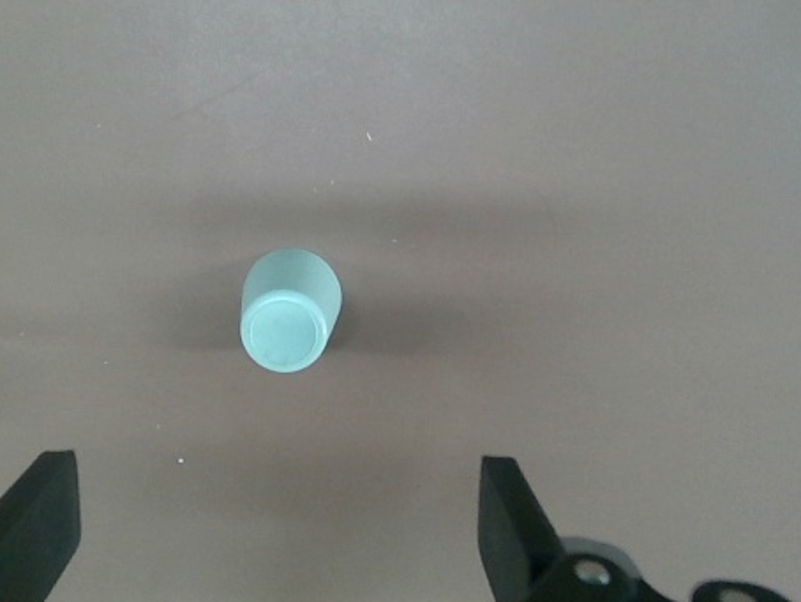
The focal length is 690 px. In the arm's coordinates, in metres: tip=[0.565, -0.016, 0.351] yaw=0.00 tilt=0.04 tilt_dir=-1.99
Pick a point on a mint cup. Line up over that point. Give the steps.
Mint cup: pixel (293, 290)
Spot straight below the gripper: (320, 228)
Gap right in the picture ≈ -0.015 m
Gap up in the picture ≈ -0.028 m
Picture right, in the arm's axes = (cos(yaw), sin(yaw)) = (cos(0.00), sin(0.00)) = (1.000, 0.000)
Picture up, in the arm's axes = (-sin(yaw), cos(yaw)) = (0.000, 1.000)
Move = gap right · picture right + gap up · picture up = -0.015 · (1.000, 0.000) + (-0.028) · (0.000, 1.000) = (-0.015, -0.028) m
New position = tip + move = (0.565, -0.016) + (-0.015, -0.028) = (0.550, -0.044) m
Distance to move = √((-0.015)² + (-0.028)²) = 0.032 m
Lined up already (within 0.02 m)? 0.032 ≥ 0.02, so no
